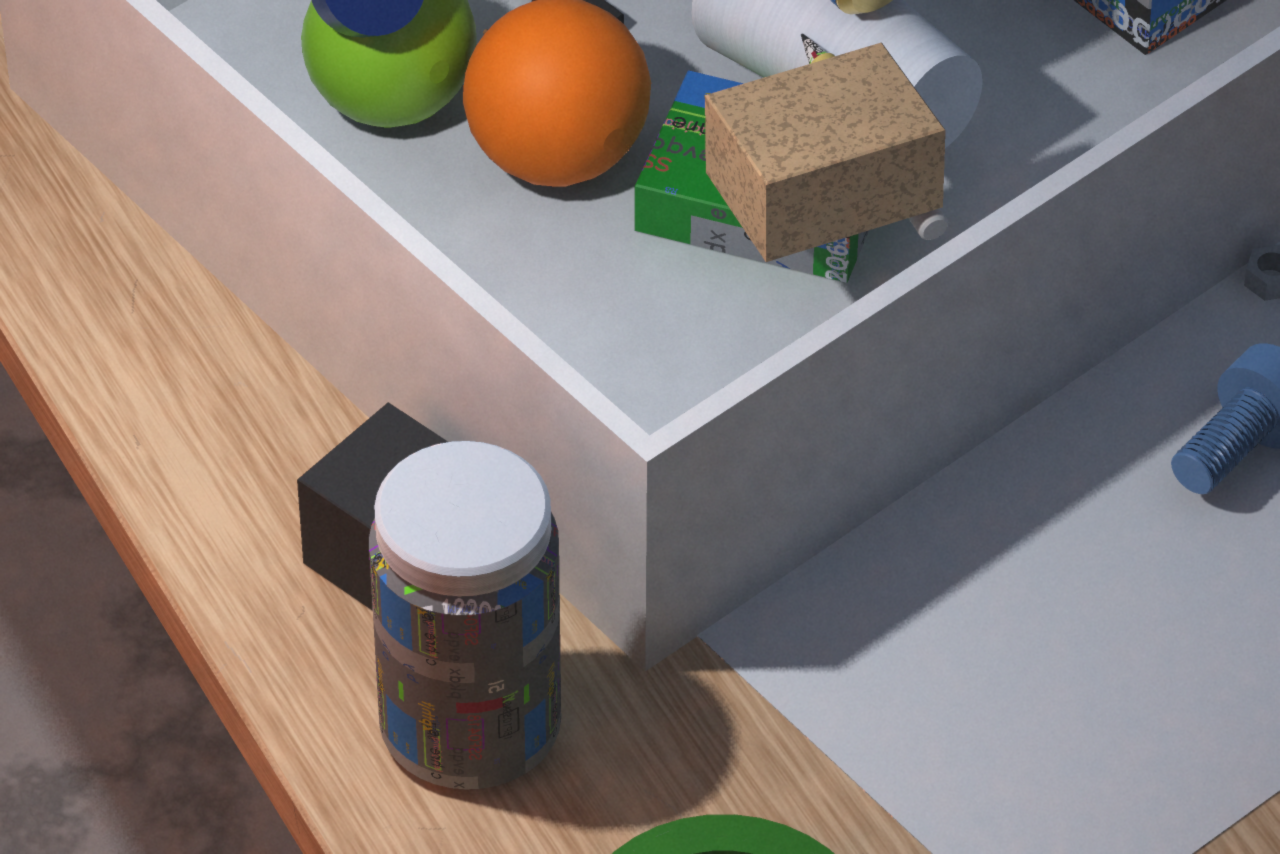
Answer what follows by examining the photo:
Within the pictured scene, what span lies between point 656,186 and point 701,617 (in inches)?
8.02

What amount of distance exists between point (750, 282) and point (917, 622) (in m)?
0.18

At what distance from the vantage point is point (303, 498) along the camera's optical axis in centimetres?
185.8

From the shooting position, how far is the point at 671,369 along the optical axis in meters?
1.95

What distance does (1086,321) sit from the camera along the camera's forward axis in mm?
1929

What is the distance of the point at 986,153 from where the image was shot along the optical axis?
202.9cm

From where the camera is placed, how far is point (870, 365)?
1834 millimetres

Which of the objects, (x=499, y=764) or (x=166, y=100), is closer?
(x=499, y=764)

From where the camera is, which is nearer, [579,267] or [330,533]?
[330,533]

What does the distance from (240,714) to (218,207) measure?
219 mm

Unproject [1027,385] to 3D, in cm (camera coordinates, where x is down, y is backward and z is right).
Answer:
(-1.6, -192.8, 14.9)

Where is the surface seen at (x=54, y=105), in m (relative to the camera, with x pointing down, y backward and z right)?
(-0.130, -2.027, -0.237)

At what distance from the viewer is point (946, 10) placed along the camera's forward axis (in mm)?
2083

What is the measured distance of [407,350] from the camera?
6.163ft

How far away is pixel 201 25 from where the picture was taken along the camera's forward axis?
2.08 meters

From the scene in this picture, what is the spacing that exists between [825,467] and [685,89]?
0.732 feet

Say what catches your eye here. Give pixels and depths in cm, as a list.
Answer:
- jar (466, 615): 173.8 cm
- bolt (1235, 421): 190.2 cm
